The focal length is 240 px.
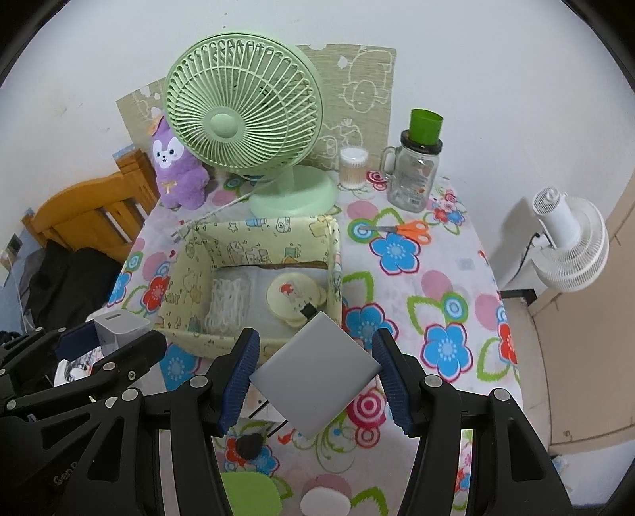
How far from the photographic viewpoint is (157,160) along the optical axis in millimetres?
391

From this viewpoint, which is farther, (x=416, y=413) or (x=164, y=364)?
(x=164, y=364)

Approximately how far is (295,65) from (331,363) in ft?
0.86

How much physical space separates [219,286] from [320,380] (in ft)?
0.91

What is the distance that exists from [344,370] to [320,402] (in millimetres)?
17

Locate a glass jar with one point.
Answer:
(415,175)

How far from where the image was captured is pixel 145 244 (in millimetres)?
429

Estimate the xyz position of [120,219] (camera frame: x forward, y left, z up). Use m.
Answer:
(0.576, 0.618, 0.164)

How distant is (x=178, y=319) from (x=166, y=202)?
34.3 centimetres

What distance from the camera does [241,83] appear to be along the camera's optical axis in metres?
0.19

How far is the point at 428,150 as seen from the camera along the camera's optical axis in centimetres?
31.6

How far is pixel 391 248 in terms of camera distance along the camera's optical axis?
1.252 feet

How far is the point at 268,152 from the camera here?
27.0cm

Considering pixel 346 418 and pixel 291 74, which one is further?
pixel 346 418

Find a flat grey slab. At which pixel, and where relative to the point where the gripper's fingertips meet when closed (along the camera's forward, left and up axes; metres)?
(318, 371), offset (-0.034, 0.000, -0.005)

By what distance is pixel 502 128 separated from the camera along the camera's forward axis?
0.36 meters

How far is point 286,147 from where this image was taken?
26.5cm

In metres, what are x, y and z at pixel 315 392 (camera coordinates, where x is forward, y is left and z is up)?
(0.091, 0.000, -0.049)

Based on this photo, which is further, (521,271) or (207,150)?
(521,271)

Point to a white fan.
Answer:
[572, 246]
